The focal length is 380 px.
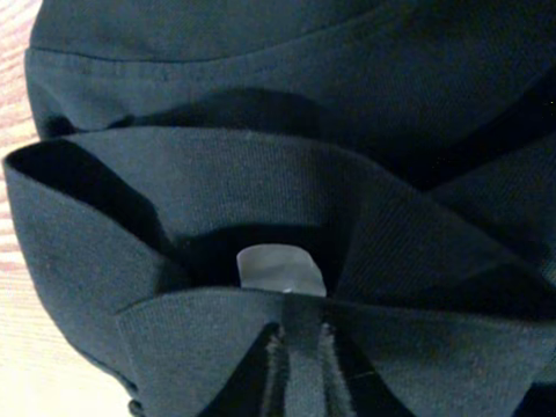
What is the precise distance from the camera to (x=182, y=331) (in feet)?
0.351

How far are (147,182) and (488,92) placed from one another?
11.0cm

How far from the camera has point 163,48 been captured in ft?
0.438

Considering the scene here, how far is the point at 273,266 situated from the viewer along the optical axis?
0.122m

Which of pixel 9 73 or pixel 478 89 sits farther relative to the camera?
pixel 9 73

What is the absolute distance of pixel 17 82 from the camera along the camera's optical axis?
193 millimetres

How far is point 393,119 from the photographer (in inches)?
4.17

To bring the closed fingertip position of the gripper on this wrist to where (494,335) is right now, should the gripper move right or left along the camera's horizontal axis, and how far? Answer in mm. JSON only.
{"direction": "right", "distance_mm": 40}

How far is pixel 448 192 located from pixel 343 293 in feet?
0.125

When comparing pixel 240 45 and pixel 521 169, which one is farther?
pixel 240 45

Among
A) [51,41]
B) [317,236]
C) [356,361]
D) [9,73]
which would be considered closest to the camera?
[356,361]

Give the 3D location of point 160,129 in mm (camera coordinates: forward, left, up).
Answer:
(124, 38, 25)

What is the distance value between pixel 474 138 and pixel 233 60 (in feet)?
0.252

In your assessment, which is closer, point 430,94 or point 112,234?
point 430,94

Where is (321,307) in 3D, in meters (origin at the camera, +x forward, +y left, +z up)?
(0.087, -0.010, -0.023)

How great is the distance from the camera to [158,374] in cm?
11.7

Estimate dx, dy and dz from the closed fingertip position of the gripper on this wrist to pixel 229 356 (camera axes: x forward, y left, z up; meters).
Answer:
(0.007, 0.018, -0.006)

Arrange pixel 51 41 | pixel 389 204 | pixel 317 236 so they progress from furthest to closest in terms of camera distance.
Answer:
pixel 51 41
pixel 317 236
pixel 389 204

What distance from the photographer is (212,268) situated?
0.443 ft

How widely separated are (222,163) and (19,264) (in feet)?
0.627

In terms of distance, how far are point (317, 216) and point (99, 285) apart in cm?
8.2

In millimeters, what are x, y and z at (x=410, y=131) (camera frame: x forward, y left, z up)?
(104, -38, 22)

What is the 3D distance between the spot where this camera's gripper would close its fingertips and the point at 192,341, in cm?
3.1

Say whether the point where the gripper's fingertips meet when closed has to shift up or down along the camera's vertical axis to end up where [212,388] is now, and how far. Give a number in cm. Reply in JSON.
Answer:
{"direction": "down", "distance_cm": 1.8}

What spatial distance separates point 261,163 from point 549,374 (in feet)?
0.330

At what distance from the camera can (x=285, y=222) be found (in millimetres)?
117

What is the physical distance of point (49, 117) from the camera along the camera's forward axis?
0.165 metres
